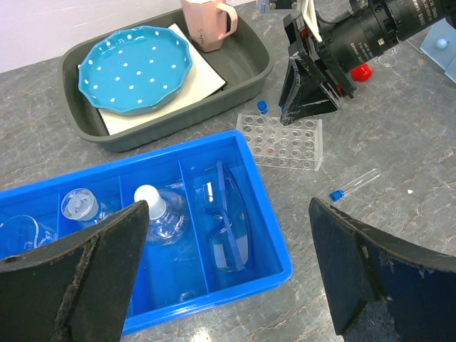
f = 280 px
The lateral correction needed for the blue bin @ column 179, row 283 is to the left.
The blue dotted plate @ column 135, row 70 sits 16.8 in from the gripper's fingertips.
To be level with the blue bin @ column 179, row 283, the gripper must still advance 1.5 in.
